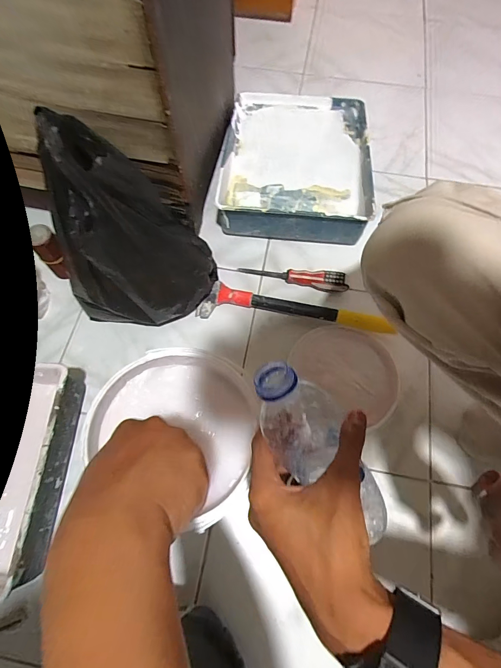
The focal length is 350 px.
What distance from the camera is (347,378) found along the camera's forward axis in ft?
1.845

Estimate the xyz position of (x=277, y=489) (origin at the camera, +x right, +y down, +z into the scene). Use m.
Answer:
(0.020, 0.112, 0.251)

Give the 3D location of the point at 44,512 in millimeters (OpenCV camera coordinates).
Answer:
(-275, 238, 466)

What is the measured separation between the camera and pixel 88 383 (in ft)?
1.853

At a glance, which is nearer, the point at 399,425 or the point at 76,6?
the point at 76,6

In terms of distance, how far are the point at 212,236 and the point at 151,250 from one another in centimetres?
26.8

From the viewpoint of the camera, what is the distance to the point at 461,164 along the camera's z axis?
759 millimetres

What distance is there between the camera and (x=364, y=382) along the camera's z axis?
0.560 m

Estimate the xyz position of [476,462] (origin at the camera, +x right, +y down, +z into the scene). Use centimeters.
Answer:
(32.9, 18.7, 50.8)

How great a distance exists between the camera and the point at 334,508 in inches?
9.01

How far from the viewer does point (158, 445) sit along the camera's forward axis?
0.246m

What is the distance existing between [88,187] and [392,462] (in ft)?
1.767

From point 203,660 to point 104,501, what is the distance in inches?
10.93

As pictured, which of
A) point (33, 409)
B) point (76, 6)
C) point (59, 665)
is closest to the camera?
point (59, 665)

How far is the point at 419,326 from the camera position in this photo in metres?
0.320

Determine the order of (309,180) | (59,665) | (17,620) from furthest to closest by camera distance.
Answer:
(309,180)
(17,620)
(59,665)

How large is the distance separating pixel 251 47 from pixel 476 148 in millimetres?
610

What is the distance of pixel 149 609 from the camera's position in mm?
167

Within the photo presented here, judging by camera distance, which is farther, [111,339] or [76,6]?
[111,339]

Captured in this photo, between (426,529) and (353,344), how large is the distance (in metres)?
0.281

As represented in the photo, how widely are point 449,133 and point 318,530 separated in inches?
35.32

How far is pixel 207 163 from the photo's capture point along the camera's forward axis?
0.624 metres
